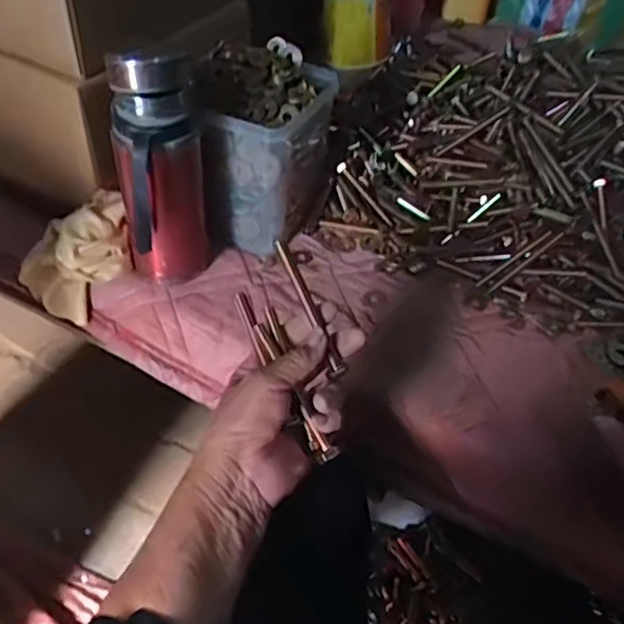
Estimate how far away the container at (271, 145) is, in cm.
69.4
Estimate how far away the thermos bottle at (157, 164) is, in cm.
58.9
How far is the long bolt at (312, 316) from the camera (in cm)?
43.1
